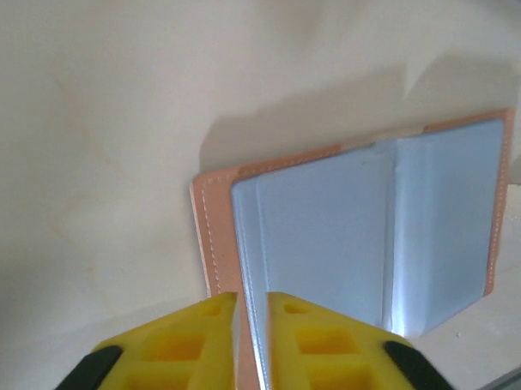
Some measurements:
Is the robot's tool lined up with the card holder seen at column 377, row 229, allowing 2 centimetres of error? Yes or no? No
how far ahead along the gripper direction is the card holder seen at column 377, row 229 5 centimetres
